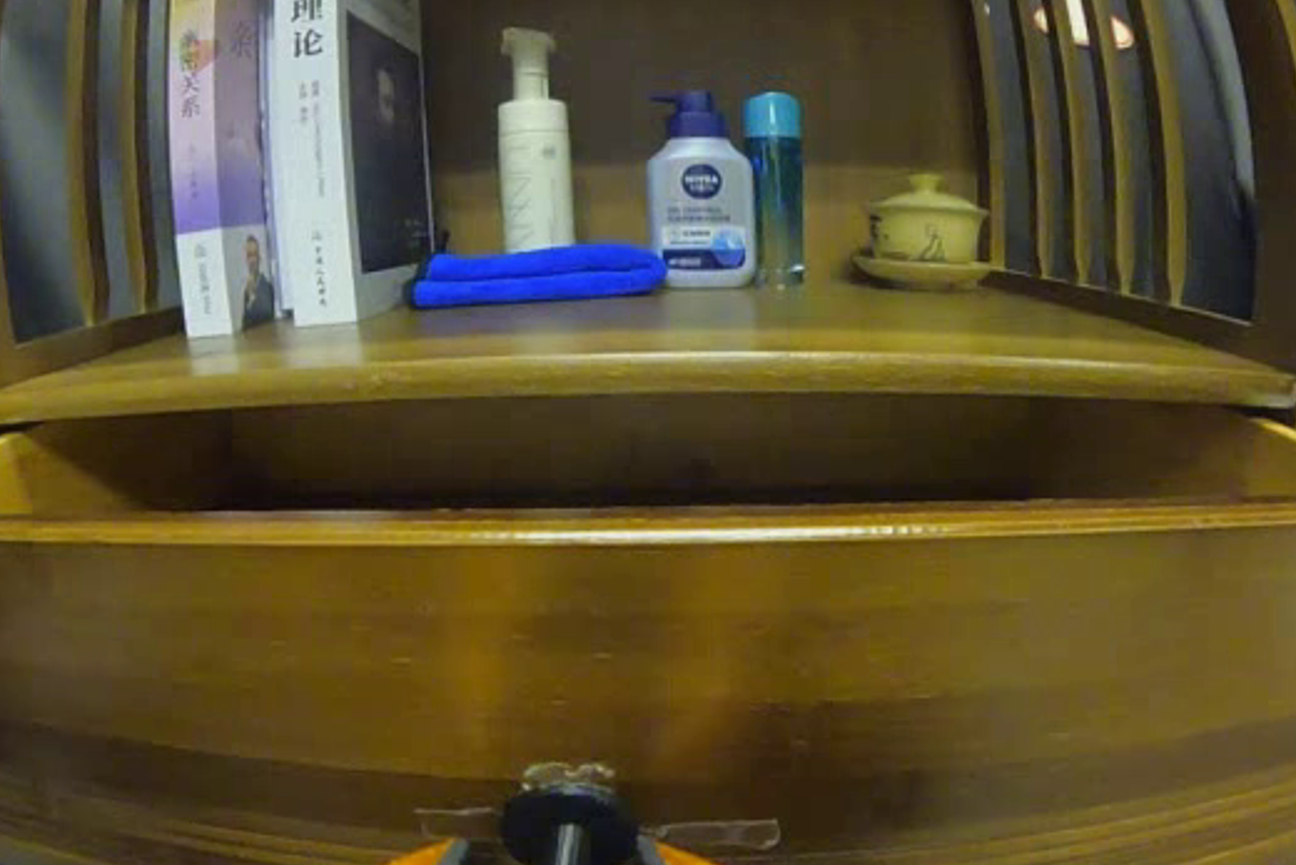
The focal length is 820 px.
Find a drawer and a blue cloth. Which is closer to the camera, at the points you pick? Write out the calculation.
Drawer: pixel (1010, 664), depth ≈ 13.8 cm
Blue cloth: pixel (589, 270), depth ≈ 41.7 cm
Comparison: 13.8 < 41.7
Closer to the camera: drawer
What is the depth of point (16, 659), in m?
0.158
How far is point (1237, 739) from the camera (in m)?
0.143
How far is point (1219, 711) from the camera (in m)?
0.141
